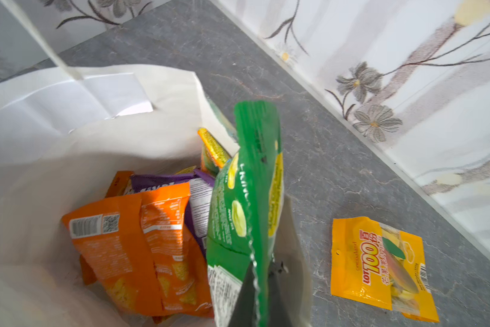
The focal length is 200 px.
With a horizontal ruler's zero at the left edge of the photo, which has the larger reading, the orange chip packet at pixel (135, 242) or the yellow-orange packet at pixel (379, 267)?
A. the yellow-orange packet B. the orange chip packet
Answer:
A
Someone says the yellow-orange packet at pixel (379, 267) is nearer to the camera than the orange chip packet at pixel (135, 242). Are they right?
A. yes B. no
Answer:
B
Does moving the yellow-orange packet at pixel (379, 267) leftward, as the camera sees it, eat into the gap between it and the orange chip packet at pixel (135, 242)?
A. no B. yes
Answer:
B
